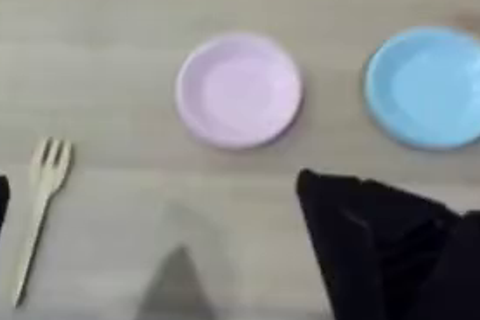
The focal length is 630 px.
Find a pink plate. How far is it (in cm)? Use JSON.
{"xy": [236, 92], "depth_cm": 40.9}
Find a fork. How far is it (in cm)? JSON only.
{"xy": [37, 217], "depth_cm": 41.3}
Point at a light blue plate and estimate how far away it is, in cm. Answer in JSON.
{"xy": [435, 85], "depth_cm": 38.8}
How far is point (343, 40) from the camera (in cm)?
41.3
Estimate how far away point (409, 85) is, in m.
0.39
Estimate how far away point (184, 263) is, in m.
0.39
